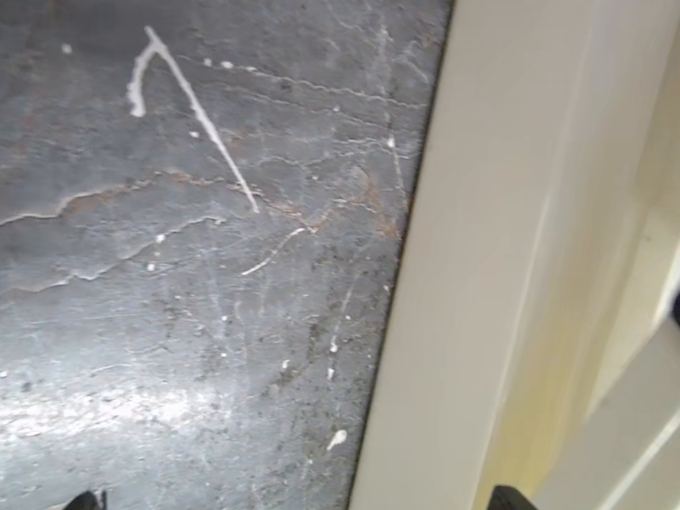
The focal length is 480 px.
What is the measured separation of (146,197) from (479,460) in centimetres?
16.9

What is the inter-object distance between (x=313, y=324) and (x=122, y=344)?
0.280ft

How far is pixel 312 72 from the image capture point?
7.29 inches

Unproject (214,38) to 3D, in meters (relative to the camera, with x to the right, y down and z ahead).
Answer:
(-0.042, -0.068, 0.156)

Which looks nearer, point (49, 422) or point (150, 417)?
point (49, 422)

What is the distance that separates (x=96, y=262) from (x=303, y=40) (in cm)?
10.6

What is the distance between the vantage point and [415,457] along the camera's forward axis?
0.761ft

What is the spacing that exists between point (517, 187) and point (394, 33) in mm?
81

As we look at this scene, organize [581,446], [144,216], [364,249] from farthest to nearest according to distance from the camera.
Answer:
[364,249]
[581,446]
[144,216]

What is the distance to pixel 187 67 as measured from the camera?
0.151 m

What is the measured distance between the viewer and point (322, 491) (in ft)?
0.813

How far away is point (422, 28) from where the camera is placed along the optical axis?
220mm

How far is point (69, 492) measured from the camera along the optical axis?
0.156 m

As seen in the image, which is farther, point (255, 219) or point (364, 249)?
point (364, 249)

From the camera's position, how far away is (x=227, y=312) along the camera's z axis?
183mm

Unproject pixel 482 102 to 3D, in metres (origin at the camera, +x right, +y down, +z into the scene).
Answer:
(0.061, -0.063, 0.216)

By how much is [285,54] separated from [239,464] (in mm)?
160

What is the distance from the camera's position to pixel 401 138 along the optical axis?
0.744 ft

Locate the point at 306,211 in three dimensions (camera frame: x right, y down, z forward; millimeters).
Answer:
(-15, -17, 199)

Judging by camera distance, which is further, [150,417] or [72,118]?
[150,417]

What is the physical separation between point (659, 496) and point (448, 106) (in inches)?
6.27

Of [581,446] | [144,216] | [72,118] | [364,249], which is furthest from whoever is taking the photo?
[364,249]

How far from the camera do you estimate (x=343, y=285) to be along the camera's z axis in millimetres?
223
